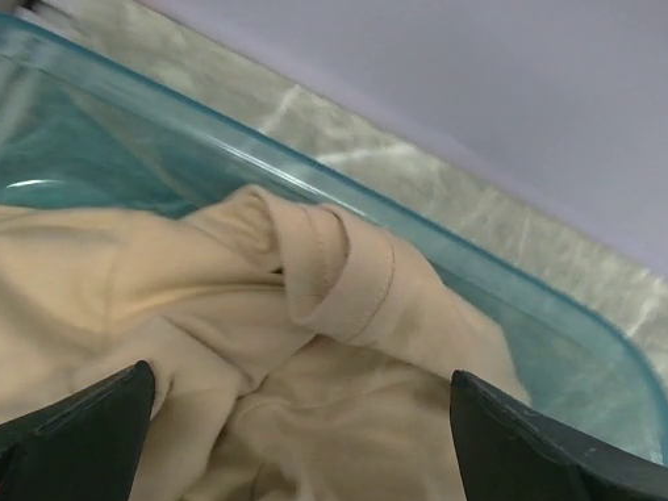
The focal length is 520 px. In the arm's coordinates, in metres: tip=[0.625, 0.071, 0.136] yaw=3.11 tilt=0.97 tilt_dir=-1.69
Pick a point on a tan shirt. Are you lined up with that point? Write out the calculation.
Tan shirt: pixel (297, 447)
Going straight down, the gripper lands at: (289, 376)
Error right in the picture ≈ 0.003 m
Error up in the picture ≈ -0.025 m
Picture right, in the arm's axes = (cos(yaw), sin(yaw)) = (cos(3.11), sin(3.11)) = (-1.000, 0.032)
Picture up, in the arm's axes = (-sin(yaw), cos(yaw)) = (-0.032, -1.000)
Move = error right × picture right + error up × picture up = 0.003 × (-1.000, 0.032) + (-0.025) × (-0.032, -1.000) = (-0.002, 0.025) m
New position = tip + move = (0.625, 0.071) + (-0.002, 0.025) = (0.623, 0.096) m
Length of the move = √((-0.002)² + 0.025²) = 0.025 m
Lined up (within 0.02 m)? 0.025 ≥ 0.02, so no
